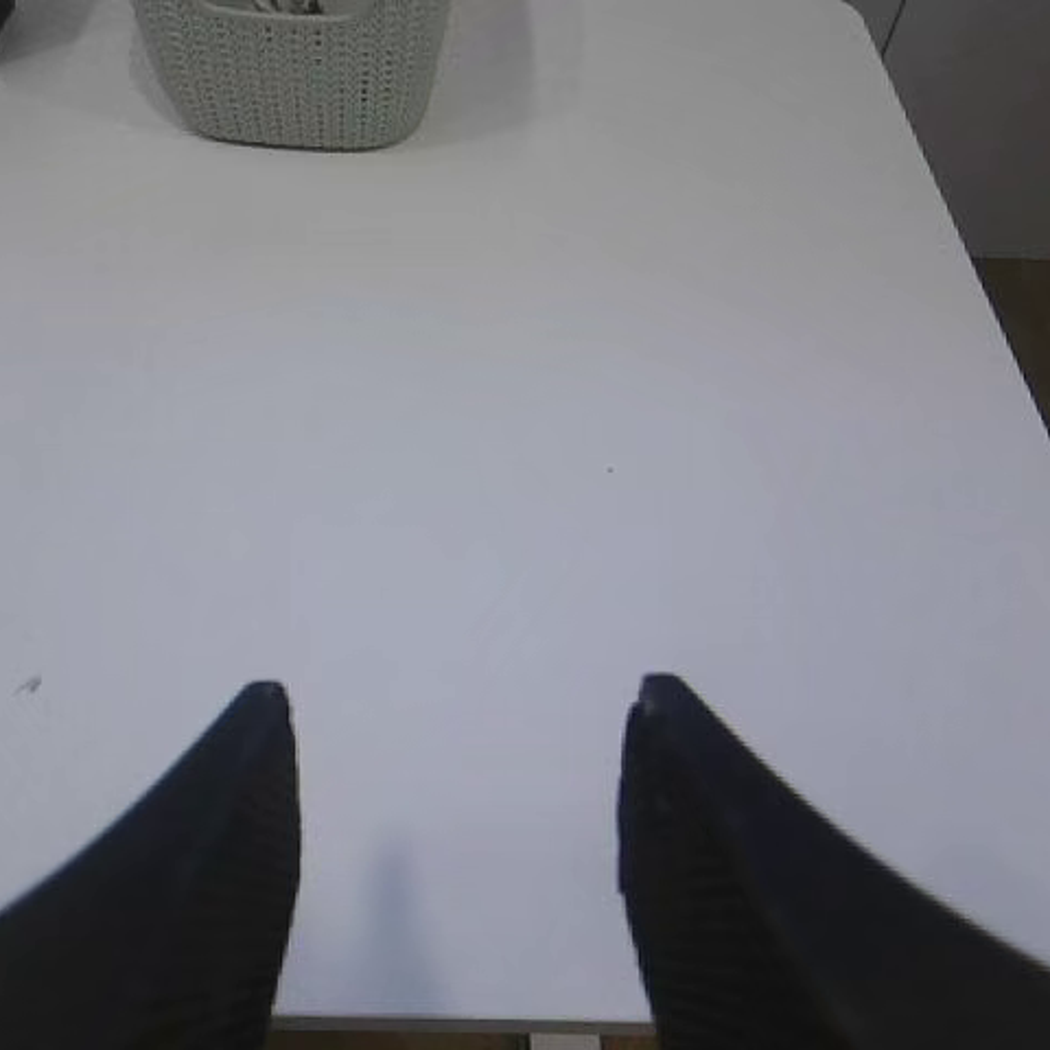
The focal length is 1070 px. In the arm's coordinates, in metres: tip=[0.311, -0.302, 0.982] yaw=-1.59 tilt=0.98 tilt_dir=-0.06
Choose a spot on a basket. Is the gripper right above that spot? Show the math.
Basket: pixel (296, 66)
Where the gripper would land: (393, 978)
Offset right in the picture ≈ -0.051 m
Offset up in the picture ≈ 0.380 m
Picture right, in the arm's axes = (cos(yaw), sin(yaw)) = (cos(-1.59), sin(-1.59)) = (-0.019, -1.000)
Picture up, in the arm's axes = (-sin(yaw), cos(yaw)) = (1.000, -0.019)
Move = offset right · picture right + offset up · picture up = -0.051 · (-0.019, -1.000) + 0.380 · (1.000, -0.019) = (0.381, 0.044) m
Goal = tip + move = (0.311, -0.302) + (0.381, 0.044) = (0.692, -0.258) m
Distance to move = √(0.381² + 0.044²) = 0.384 m
Lined up (within 0.02 m)? 0.384 ≥ 0.02, so no
